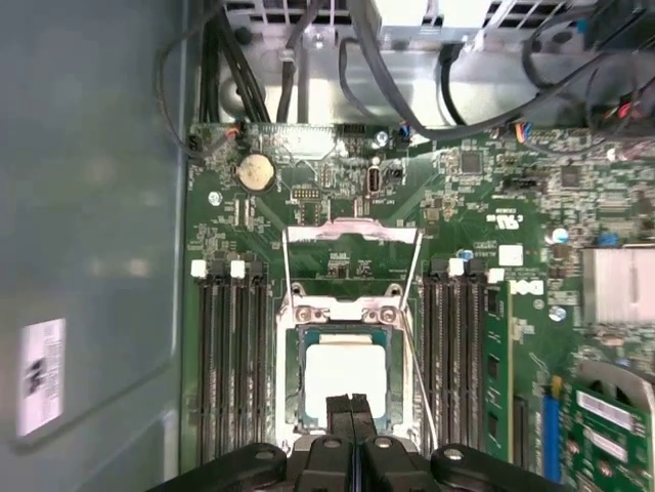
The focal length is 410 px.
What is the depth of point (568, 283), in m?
0.230
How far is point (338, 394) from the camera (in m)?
0.211
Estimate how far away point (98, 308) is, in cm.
14.6
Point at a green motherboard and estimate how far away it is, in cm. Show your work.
Location: (467, 235)
Edges: (183, 296), (585, 305)
Size in pixels = √((585 − 183)² + (305 − 296)²) = 402 px
Real size ≈ 22.7 cm
Depth = focal length × real size ÷ size in pixels = 410 × 22.7 ÷ 402 = 23.2 cm
